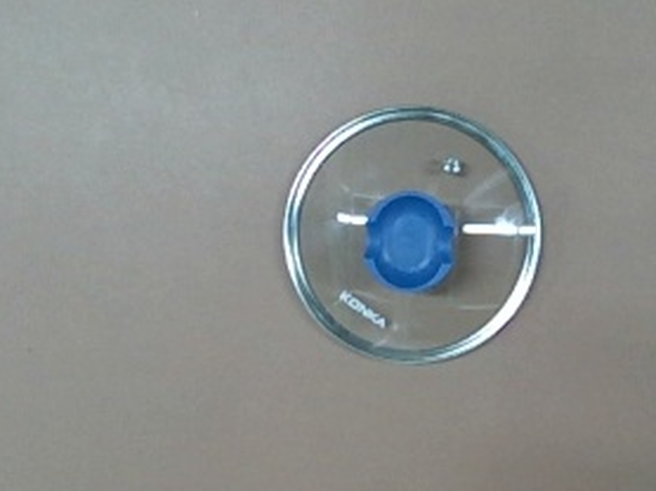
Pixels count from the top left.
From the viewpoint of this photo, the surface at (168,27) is 637 millimetres away.
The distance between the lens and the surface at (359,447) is 638 millimetres.
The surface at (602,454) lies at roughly 620 millimetres from the camera.
